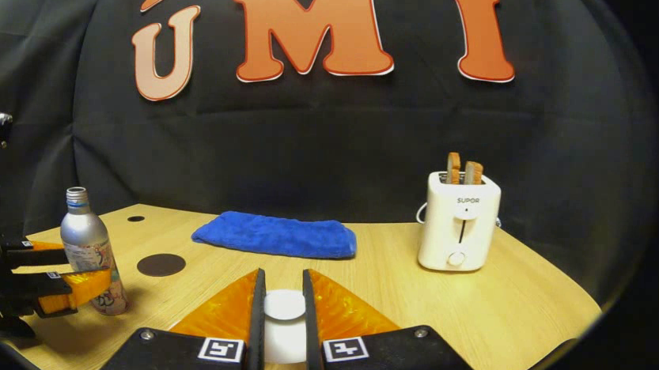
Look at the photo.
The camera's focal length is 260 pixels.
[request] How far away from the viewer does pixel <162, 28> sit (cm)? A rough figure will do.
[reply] Looks like 51 centimeters.
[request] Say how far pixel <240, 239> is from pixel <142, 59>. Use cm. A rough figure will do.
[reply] About 70 centimeters.
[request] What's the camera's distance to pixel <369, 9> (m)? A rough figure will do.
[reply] The depth is 0.42 meters.
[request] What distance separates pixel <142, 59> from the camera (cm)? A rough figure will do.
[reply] Estimated at 54 centimeters.
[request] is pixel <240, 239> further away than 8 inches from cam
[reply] Yes.
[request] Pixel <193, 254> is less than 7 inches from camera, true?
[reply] No.
